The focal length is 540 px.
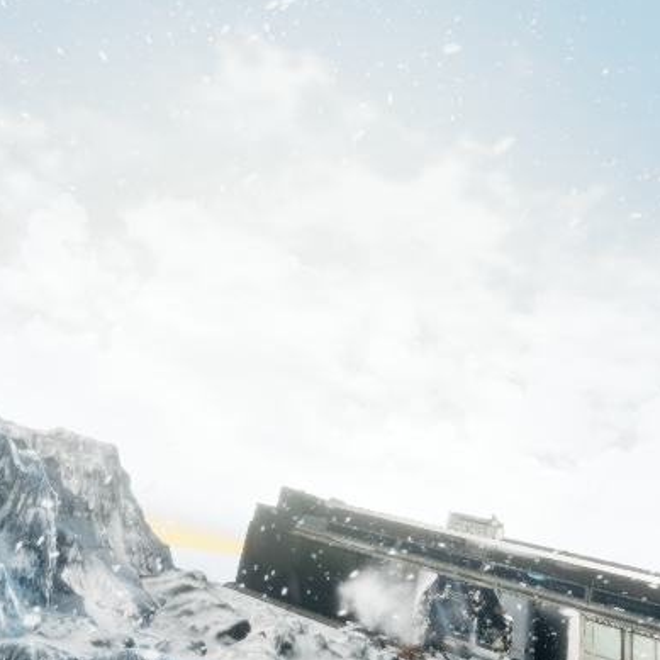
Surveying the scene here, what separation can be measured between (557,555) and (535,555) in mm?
842

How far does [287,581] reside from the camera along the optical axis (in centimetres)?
2496

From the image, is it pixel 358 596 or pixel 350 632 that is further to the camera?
pixel 358 596

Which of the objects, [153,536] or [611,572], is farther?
[153,536]

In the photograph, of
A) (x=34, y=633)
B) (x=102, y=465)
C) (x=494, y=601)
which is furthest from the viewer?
(x=494, y=601)

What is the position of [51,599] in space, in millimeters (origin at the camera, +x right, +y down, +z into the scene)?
(-9319, 8935, 17984)

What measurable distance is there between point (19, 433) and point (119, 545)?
22.7 feet

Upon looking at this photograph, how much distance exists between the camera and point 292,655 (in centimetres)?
1833

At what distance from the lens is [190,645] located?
1749 centimetres

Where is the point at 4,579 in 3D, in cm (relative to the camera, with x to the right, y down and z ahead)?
(-959, 728, 1568)

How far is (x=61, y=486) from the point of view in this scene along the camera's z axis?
2331 cm

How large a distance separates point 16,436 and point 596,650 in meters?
23.9

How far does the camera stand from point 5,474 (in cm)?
2018

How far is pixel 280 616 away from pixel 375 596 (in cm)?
419

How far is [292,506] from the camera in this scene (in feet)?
94.5

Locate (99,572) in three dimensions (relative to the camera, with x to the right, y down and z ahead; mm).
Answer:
(-8738, 9060, 20352)

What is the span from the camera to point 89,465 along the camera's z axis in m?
24.6

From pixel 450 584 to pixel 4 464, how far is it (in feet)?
73.6

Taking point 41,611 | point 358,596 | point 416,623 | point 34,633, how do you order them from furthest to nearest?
point 358,596
point 416,623
point 41,611
point 34,633

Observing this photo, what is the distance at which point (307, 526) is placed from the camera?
86.0 feet

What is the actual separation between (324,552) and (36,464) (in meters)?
12.9

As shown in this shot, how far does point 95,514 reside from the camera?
76.2ft

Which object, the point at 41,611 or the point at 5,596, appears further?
the point at 41,611
